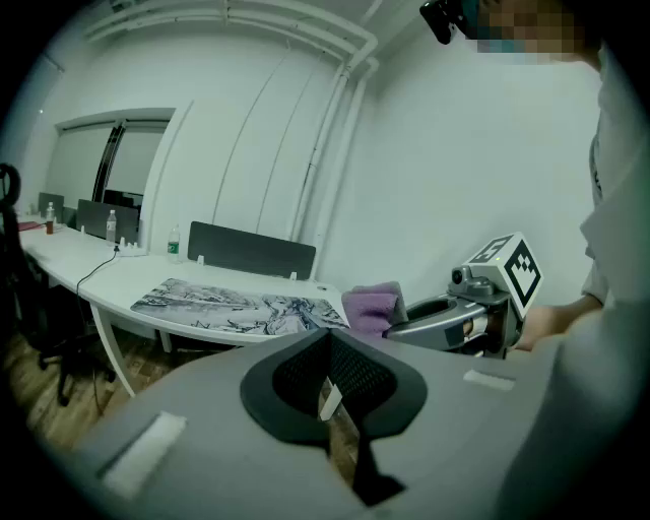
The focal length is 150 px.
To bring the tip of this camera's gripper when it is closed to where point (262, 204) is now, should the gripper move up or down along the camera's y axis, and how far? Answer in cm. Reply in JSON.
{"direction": "up", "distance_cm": 40.5}

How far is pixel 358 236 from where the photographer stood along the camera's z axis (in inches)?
39.21

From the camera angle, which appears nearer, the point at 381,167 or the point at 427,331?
the point at 427,331

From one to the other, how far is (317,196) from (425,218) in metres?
0.741

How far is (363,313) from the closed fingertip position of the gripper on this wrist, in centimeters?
4.6

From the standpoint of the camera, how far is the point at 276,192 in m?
0.983

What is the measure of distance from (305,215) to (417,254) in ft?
2.542

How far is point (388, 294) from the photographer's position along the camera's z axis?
0.449 ft

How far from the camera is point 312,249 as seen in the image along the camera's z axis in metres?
1.020

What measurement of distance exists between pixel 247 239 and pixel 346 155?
92.7 centimetres

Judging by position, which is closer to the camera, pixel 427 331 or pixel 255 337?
pixel 427 331

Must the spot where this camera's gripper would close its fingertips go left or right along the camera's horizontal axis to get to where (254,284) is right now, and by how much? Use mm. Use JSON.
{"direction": "left", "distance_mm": 395}

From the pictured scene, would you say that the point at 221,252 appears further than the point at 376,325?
Yes

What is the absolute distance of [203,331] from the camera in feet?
1.142

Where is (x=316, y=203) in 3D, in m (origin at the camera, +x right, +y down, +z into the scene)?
(-0.077, -0.388, 1.091)

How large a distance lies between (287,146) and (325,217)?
586mm

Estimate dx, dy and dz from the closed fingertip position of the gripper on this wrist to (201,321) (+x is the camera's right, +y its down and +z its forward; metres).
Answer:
(-0.398, 0.151, 0.268)

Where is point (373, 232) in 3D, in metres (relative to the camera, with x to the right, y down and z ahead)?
(0.279, -0.146, 0.893)

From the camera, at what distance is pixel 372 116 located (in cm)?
103.9

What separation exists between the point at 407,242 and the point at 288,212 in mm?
787

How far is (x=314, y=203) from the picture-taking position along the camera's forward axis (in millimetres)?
1086

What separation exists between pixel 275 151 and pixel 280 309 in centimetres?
100.9

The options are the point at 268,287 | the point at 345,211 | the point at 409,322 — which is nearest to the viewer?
the point at 409,322

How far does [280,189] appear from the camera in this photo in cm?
98.8

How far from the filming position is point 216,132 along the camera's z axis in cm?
73.0

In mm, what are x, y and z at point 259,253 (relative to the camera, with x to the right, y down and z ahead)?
(-419, -18, 907)

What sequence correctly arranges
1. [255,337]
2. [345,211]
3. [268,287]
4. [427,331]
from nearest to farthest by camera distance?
[427,331], [255,337], [268,287], [345,211]
